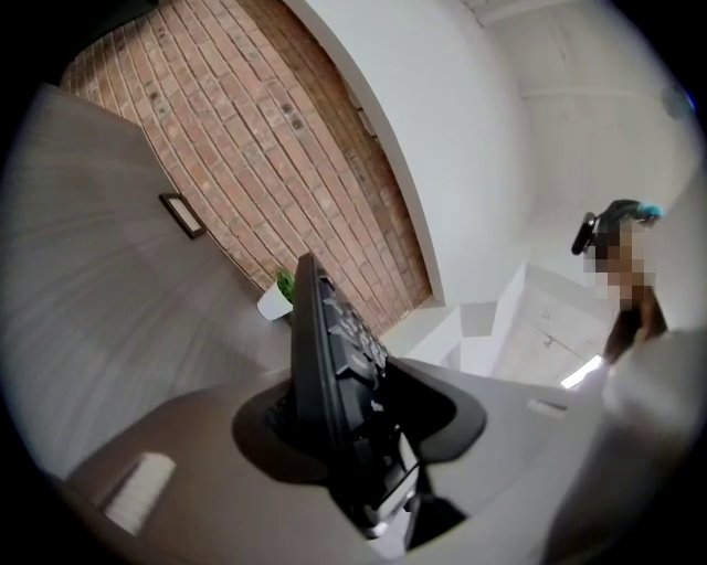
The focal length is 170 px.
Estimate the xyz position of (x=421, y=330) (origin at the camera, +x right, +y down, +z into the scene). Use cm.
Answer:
(36.1, 28.0, 86.2)

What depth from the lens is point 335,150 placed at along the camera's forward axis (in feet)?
1.60

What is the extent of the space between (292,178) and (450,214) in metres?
0.63

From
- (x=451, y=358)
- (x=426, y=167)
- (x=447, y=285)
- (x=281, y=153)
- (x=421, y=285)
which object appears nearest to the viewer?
(x=281, y=153)

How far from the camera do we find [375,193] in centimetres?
60.7

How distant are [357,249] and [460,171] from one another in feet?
1.83

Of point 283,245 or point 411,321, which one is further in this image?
point 411,321

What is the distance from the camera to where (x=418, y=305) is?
982 mm

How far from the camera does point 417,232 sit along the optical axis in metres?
0.69

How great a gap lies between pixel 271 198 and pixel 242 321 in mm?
387

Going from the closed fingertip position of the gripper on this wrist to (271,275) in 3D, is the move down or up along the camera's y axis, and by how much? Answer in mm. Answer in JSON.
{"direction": "up", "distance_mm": 70}

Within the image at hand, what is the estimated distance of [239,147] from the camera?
366 mm

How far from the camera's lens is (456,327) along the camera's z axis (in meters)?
0.94

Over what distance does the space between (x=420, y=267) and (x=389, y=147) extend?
0.59 m

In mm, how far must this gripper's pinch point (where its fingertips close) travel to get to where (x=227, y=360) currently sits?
285

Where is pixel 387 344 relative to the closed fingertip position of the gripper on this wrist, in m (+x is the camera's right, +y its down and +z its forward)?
(0.169, 0.315, 0.786)

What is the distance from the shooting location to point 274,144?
1.333 feet

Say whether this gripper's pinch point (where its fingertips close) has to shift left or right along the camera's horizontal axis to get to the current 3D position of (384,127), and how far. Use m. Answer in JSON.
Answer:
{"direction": "right", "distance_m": 0.085}

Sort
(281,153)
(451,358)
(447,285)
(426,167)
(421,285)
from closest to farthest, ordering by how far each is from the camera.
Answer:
(281,153) < (426,167) < (447,285) < (421,285) < (451,358)

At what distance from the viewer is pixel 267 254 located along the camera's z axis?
53.5cm

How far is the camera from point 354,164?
532 mm

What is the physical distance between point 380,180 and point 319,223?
295 mm

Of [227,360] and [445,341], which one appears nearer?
[227,360]

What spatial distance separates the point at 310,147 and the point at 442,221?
0.57 meters

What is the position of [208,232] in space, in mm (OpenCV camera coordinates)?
(-472, -153, 418)

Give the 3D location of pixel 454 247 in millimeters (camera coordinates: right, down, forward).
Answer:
(468, -153, 716)
